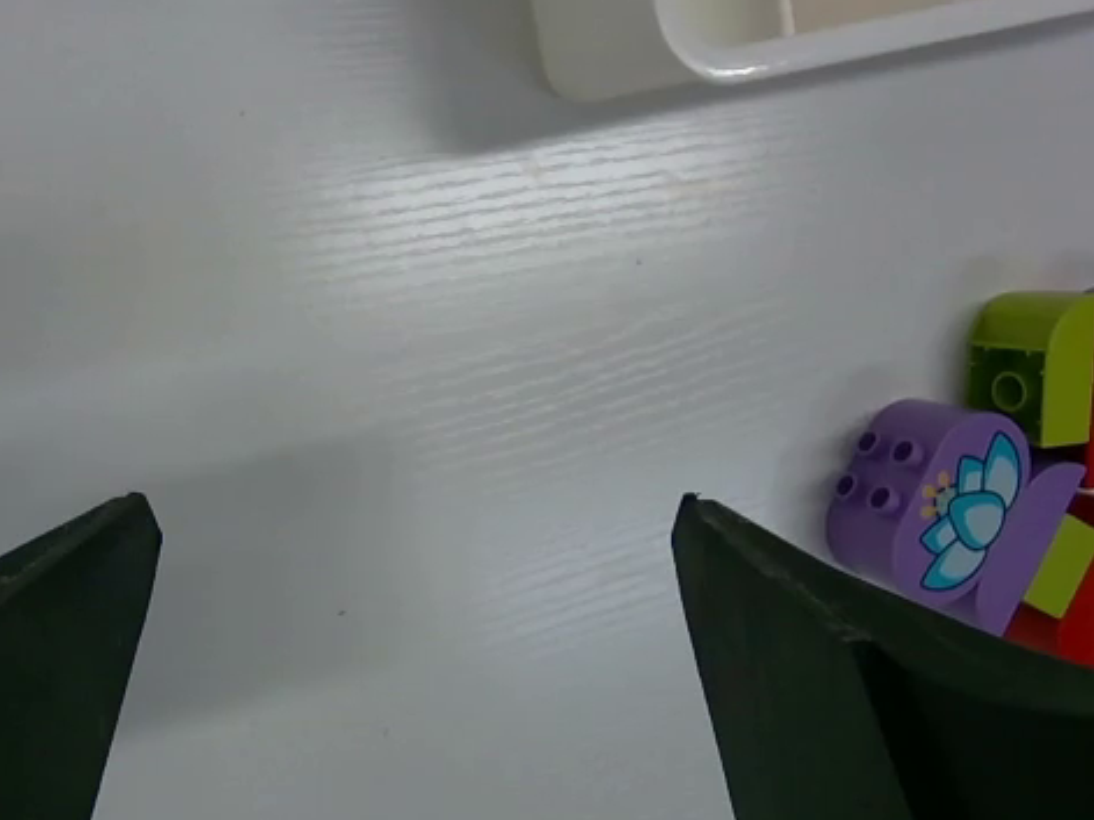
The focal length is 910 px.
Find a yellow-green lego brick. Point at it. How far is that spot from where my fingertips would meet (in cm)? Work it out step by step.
Where the fingertips would meet: at (411, 518), depth ≈ 14.9 cm
Yellow-green lego brick: at (1076, 544), depth ≈ 29.2 cm
Ahead = object depth - fingertip depth = 29.2 - 14.9 = 14.3 cm
Right of the fingertips ≈ 20.9 cm
Down from the fingertips ≈ 2.7 cm
Straight-line distance = √(ahead² + right² + down²) = √(14.3² + 20.9² + 2.7²) = 25.5 cm
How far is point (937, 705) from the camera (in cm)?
6.9
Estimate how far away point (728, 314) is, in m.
0.280
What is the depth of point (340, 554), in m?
0.259
